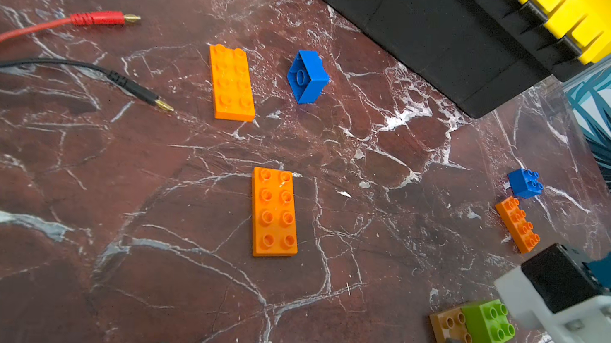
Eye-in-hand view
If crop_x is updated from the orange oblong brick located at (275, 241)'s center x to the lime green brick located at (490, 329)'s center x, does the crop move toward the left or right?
right

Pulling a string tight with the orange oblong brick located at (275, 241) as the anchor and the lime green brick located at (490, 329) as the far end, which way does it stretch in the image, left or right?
right

